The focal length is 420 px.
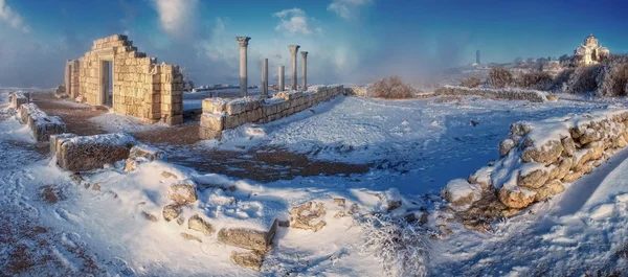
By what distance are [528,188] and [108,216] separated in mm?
5423

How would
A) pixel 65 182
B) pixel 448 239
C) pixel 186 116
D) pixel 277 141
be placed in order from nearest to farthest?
pixel 448 239 < pixel 65 182 < pixel 277 141 < pixel 186 116

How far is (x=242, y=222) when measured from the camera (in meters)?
5.02

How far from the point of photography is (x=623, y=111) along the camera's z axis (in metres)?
6.36

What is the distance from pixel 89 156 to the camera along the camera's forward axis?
25.4 feet

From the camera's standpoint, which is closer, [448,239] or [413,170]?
[448,239]

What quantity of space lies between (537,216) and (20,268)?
568 centimetres

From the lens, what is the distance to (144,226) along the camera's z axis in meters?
5.49

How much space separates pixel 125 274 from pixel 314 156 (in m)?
5.46

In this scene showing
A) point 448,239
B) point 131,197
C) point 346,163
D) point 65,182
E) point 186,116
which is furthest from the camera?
point 186,116

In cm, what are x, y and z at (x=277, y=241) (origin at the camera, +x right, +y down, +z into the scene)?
(-43, 124, 507)

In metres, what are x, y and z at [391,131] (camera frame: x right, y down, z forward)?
(2.17, -0.20, 11.73)

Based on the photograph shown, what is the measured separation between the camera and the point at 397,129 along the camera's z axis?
39.3 ft

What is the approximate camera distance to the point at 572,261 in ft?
12.8

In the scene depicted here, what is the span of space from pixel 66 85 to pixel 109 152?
75.7 feet

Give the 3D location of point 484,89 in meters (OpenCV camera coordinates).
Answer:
(8.92, -2.58, 22.12)

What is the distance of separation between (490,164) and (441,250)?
1.89 m

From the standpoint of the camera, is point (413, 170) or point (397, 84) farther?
point (397, 84)

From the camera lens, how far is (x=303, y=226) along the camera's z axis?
5191 millimetres

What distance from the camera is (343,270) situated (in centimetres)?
451

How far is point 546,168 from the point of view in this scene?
16.1 feet

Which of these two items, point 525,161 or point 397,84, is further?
point 397,84

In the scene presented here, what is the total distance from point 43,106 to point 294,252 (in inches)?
822
